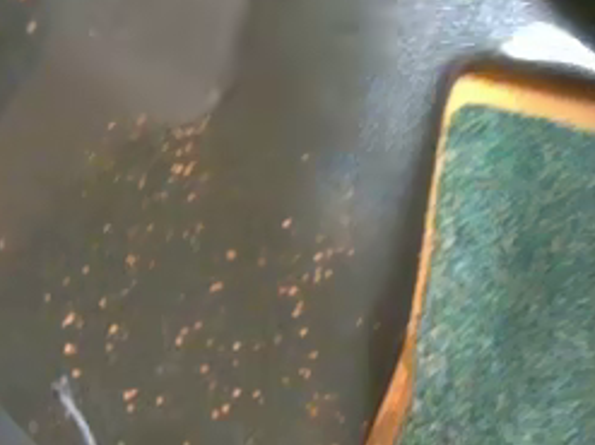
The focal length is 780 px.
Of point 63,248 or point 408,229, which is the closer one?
point 408,229

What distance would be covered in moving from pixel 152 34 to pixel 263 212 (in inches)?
1.57

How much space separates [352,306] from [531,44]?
5.6 cm

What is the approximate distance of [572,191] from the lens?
0.10 meters

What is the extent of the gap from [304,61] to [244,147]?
2.0cm

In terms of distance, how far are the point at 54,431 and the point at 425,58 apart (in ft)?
0.37

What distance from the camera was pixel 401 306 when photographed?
0.464 feet

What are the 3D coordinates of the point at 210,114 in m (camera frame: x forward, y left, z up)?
(0.151, 0.016, 0.020)

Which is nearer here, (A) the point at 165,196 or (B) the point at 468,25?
(B) the point at 468,25

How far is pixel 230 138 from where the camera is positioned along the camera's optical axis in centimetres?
15.0

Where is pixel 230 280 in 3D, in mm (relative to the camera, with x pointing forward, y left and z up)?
(154, 13, -11)

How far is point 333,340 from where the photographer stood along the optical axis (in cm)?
14.7

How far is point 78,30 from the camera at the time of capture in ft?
0.52

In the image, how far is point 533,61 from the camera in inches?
5.03

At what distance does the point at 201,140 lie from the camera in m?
0.15

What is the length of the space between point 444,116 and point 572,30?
0.02m

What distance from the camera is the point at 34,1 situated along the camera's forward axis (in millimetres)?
161

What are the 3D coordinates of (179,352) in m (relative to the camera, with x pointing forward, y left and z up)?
(0.160, 0.024, -0.027)

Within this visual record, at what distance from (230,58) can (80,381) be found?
77 mm

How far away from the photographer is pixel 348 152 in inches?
5.57
